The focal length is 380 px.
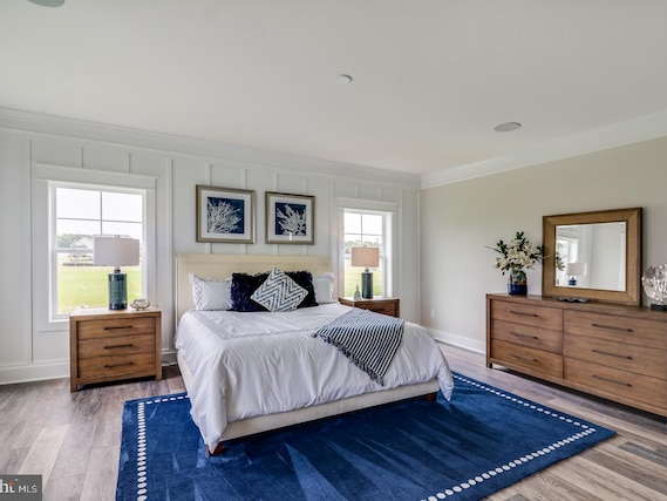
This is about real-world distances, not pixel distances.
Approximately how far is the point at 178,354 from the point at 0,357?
1549mm

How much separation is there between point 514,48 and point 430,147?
208cm

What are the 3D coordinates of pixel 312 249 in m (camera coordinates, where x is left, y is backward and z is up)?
(0.28, -5.09, 0.02)

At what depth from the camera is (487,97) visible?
3025mm

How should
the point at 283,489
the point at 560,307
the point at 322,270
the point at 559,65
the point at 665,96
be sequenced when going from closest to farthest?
the point at 283,489, the point at 559,65, the point at 665,96, the point at 560,307, the point at 322,270

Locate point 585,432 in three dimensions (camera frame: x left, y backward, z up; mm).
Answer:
(-1788, -2656, -1288)

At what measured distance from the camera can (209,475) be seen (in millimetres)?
2113

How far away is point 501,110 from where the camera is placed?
3.28 meters

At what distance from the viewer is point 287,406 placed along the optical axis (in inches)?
96.3

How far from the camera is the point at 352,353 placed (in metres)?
2.72

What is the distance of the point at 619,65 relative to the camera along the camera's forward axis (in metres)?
2.48

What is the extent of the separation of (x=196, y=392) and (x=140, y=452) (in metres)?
0.47

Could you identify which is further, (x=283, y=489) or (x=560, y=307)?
(x=560, y=307)

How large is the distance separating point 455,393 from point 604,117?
2844mm

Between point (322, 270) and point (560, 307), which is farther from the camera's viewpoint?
point (322, 270)

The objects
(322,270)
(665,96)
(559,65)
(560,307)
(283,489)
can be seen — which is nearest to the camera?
(283,489)

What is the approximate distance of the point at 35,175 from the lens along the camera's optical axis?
364cm

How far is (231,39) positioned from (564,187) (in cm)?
365

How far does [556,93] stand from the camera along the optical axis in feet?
9.58

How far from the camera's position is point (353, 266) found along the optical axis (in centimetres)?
517

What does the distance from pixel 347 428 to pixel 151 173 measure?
3312 mm

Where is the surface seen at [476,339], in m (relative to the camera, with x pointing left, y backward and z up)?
(-1.91, -5.01, -1.19)

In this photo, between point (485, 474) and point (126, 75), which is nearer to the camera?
point (485, 474)
